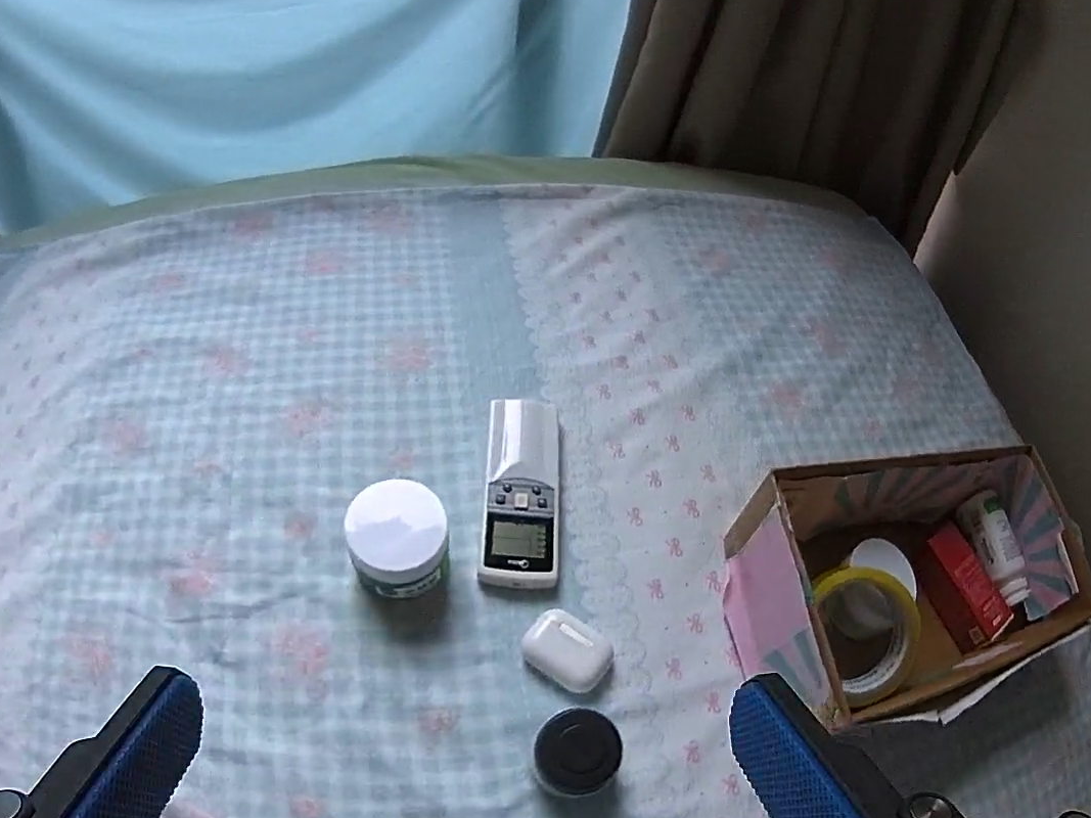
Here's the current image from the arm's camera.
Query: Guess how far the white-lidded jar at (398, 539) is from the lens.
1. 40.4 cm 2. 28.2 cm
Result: 1. 40.4 cm
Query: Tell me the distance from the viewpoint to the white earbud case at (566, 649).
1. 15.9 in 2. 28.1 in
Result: 1. 15.9 in
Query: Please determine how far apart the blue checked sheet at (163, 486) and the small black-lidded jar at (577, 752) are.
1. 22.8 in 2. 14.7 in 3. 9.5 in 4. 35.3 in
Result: 2. 14.7 in
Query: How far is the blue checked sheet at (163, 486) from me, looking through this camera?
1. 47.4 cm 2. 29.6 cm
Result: 1. 47.4 cm
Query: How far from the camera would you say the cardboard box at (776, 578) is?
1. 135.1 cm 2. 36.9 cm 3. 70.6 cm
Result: 2. 36.9 cm
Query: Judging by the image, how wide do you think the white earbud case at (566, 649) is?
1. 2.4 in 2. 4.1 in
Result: 1. 2.4 in
